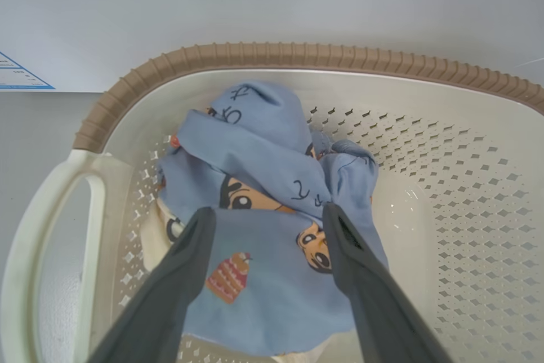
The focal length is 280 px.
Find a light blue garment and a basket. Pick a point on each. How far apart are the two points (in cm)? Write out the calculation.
Light blue garment: pixel (244, 169), depth ~ 11.1 cm
Basket: pixel (487, 150), depth ~ 19.6 cm
Difference in the image plane ~ 16.5 cm
Depth difference = 19.6 - 11.1 = 8.5 cm
Straight-line distance = sqrt(difference in the image plane**2 + depth difference**2) = sqrt(16.5**2 + 8.5**2) = 18.6 cm
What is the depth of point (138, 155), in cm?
14.2
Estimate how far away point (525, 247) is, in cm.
18.4
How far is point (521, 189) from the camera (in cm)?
18.5
